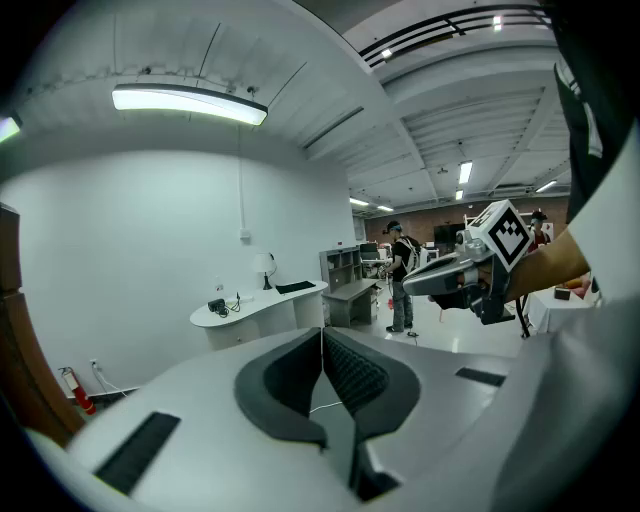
Give the depth of pixel column 421, row 228 relative to the camera. In cm, please. Number only. 463
Is it the case that pixel column 303, row 312 lies farther from the camera than pixel column 366, row 190? Answer yes or no. no
Distance from camera: which is greater, pixel column 417, row 144 or pixel column 188, row 275? pixel column 417, row 144
Is pixel column 297, row 213 farther from the camera than pixel column 414, row 190? Answer yes or no. no
Estimate the real-world distance between pixel column 421, row 228 and pixel column 297, row 213. In cm, please. Number only. 473
